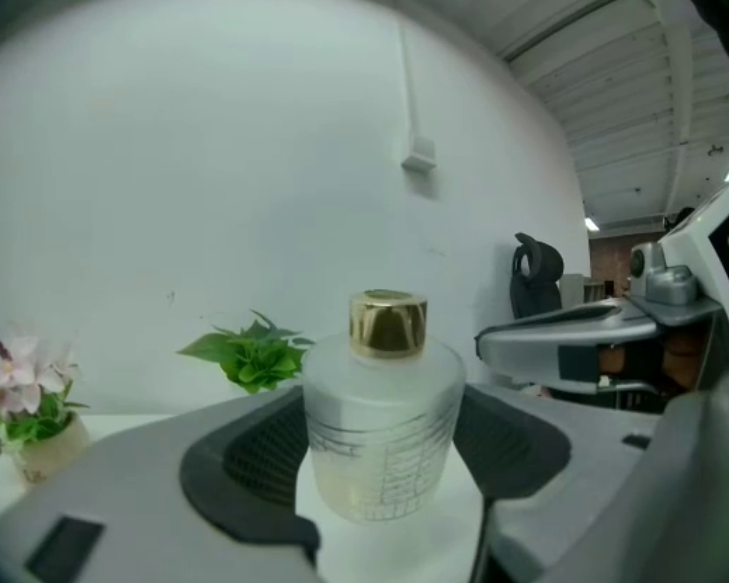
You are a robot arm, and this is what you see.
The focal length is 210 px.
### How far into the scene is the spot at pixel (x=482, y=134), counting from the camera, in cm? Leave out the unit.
63.3

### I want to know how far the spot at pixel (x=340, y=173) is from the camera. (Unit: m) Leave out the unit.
0.424

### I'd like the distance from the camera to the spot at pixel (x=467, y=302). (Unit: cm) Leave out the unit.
56.6

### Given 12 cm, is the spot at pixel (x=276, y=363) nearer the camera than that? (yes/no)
No

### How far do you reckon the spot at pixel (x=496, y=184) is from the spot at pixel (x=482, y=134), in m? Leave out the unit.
0.222

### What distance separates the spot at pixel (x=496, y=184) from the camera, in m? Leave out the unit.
0.646

